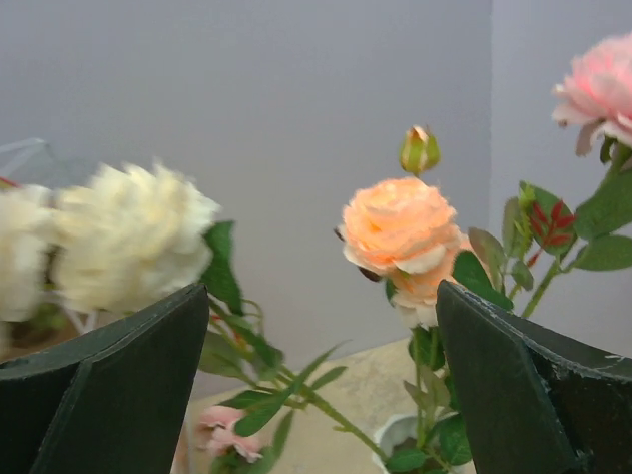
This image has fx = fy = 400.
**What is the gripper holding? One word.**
Nothing

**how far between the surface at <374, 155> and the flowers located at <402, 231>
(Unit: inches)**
14.2 in

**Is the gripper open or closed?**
The gripper is open.

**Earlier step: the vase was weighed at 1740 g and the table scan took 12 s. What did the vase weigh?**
1740 g

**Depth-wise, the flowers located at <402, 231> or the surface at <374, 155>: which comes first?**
The flowers located at <402, 231>

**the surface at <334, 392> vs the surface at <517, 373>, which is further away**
The surface at <334, 392>

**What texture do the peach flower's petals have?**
Ruffled and layered

